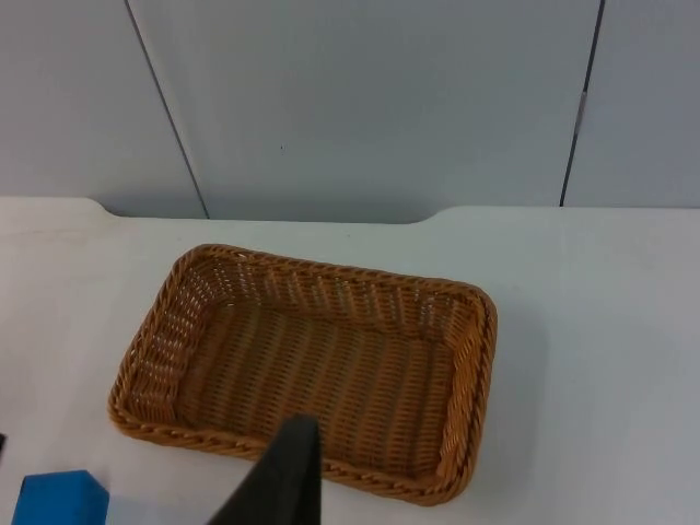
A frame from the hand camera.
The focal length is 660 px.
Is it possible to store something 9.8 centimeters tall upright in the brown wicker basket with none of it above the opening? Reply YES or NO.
NO

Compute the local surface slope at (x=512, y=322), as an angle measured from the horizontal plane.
0°

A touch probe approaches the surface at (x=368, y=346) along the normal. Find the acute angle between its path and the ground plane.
90°

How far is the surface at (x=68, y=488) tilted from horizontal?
2°

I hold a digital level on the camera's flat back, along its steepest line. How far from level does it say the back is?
43°

